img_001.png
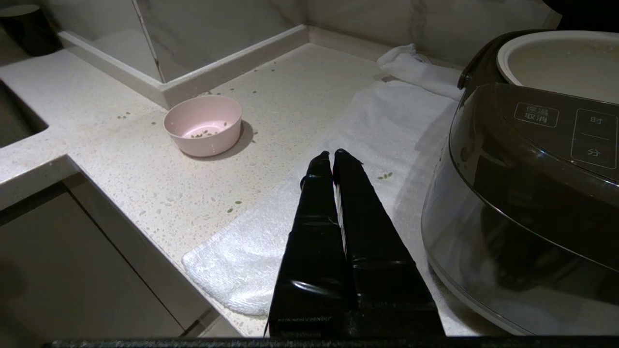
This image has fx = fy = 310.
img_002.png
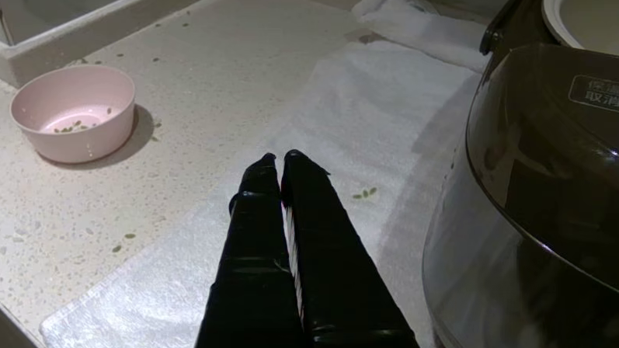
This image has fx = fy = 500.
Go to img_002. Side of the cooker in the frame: right.
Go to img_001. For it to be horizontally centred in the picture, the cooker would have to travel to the left.
